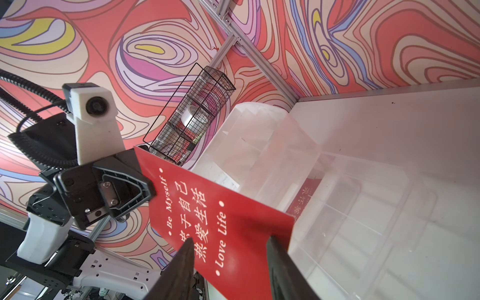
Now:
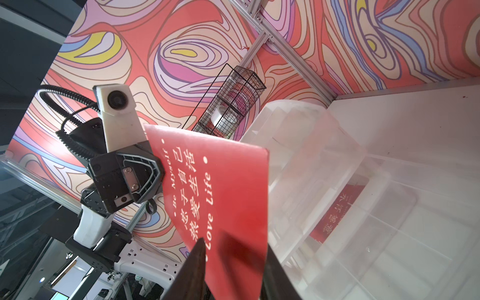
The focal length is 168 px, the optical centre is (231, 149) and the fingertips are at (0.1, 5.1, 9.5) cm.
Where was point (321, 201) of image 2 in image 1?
[286, 195]
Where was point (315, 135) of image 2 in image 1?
[279, 136]
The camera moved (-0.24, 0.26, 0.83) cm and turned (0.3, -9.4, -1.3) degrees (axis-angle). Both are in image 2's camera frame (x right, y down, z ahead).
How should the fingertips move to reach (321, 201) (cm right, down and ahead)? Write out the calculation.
Match in image 1: (286, 195)
Lens distortion: small
With the camera's turn undone = (286, 195) rotated by (-0.3, 9.4, 1.3) degrees = (317, 201)
Parallax in x = 317 - 321 = -4 px, too small to triangulate
Depth ≈ 25.5 cm
Right of the camera ≈ 13.7 cm
Down from the camera ≈ 7.4 cm
From the fingertips = (right, down, depth) - fingertips = (13.7, 7.4, 25.5) - (0.1, 5.1, 9.5) = (13.6, 2.3, 16.0) cm
If I closed now, would that point be between the fingertips? no
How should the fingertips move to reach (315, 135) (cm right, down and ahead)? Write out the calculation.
Match in image 1: (279, 136)
Lens distortion: small
With the camera's turn undone = (279, 136) rotated by (-0.3, 9.4, 1.3) degrees = (311, 138)
Parallax in x = 311 - 315 = -4 px, too small to triangulate
Depth ≈ 23.4 cm
Right of the camera = (x - centre x) × depth / focal length = (315 - 231) × 23.4 / 168 = 11.7 cm
Down from the camera = (y - centre y) × depth / focal length = (135 - 149) × 23.4 / 168 = -1.9 cm
From the fingertips = (right, down, depth) - fingertips = (11.7, -1.9, 23.4) - (0.1, 5.1, 9.5) = (11.6, -7.0, 13.9) cm
If I closed now, would that point be between the fingertips? no
